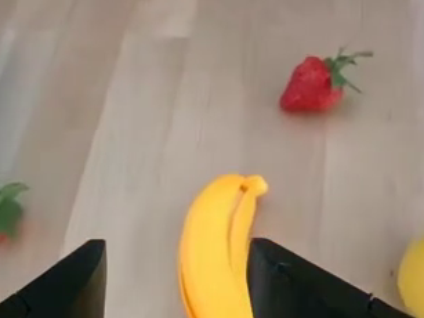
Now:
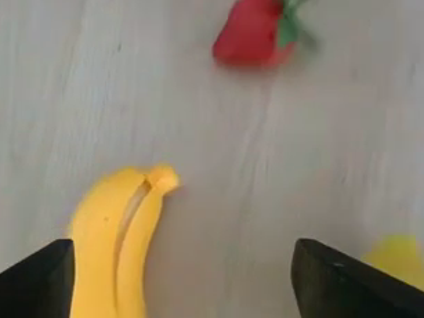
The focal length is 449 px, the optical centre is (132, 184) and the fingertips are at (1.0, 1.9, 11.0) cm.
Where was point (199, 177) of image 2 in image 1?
[280, 191]
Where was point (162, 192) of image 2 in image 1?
[255, 194]
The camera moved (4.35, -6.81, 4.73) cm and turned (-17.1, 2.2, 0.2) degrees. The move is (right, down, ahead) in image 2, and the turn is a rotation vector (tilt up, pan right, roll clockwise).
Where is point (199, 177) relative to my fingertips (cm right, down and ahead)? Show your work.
Match in image 1: (280, 191)
Lens distortion: small
Corrected for the turn = (280, 191) rotated by (17.1, -2.2, -0.2) degrees = (266, 54)
Disparity in y = 54 - 177 = -123 px
Pixels from centre = 54 - 184 = -130 px
Depth = (focal length * move down - pixels from centre * move ahead) / disparity = (449 * (-6.81) - (-130) * 4.73) / (-123) = (-3057.69 - (-614.9)) / (-123) = -2442.79 / (-123) = 19.9 cm
Right of the camera = (x - centre x) * depth / focal length = (199 - 132) * 19.9 / 449 = 3.0 cm
Down from the camera = (y - centre y) * depth / focal length = (177 - 184) * 19.9 / 449 = -0.3 cm
From the fingertips = (right, down, depth) - fingertips = (3.0, -0.3, 19.9) - (1.0, 1.9, 11.0) = (2.0, -2.2, 8.9) cm
Between the fingers? no
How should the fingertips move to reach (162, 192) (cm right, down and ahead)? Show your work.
Match in image 1: (255, 194)
Lens distortion: small
Corrected for the turn = (255, 194) rotated by (17.1, -2.2, -0.2) degrees = (241, 57)
Disparity in y = 57 - 192 = -135 px
Pixels from centre = 57 - 184 = -127 px
Depth = (focal length * move down - pixels from centre * move ahead) / disparity = (449 * (-6.81) - (-127) * 4.73) / (-135) = (-3057.69 - (-600.71)) / (-135) = -2456.98 / (-135) = 18.2 cm
Right of the camera = (x - centre x) * depth / focal length = (162 - 132) * 18.2 / 449 = 1.2 cm
Down from the camera = (y - centre y) * depth / focal length = (192 - 184) * 18.2 / 449 = 0.3 cm
From the fingertips = (right, down, depth) - fingertips = (1.2, 0.3, 18.2) - (1.0, 1.9, 11.0) = (0.2, -1.6, 7.2) cm
Between the fingers? no
